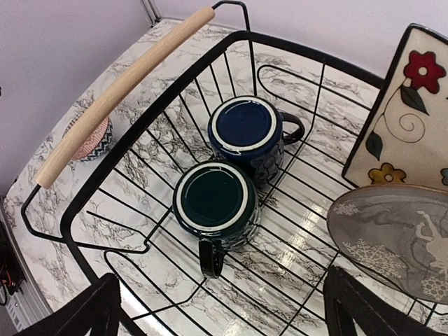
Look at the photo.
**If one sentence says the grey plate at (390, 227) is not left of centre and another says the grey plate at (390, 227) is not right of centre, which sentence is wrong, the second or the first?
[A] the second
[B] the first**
[A]

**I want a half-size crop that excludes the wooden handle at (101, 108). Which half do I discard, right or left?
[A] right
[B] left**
[B]

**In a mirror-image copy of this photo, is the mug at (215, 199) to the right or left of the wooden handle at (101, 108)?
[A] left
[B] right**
[A]

